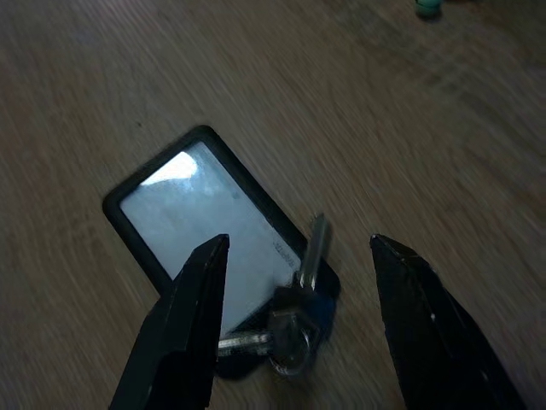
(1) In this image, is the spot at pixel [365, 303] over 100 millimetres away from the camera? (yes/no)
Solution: Yes.
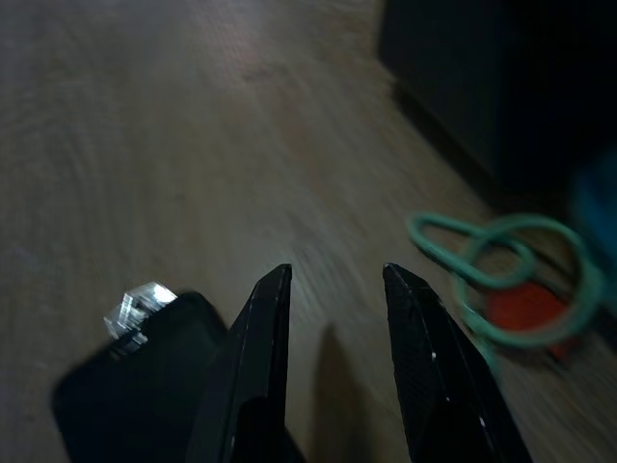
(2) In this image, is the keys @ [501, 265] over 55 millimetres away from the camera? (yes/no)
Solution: Yes.
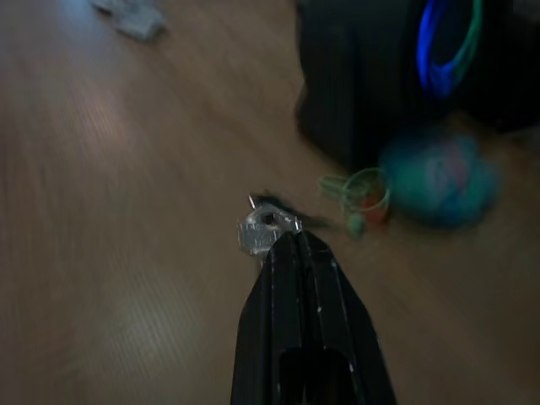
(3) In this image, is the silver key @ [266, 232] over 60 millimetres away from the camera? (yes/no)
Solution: Yes.
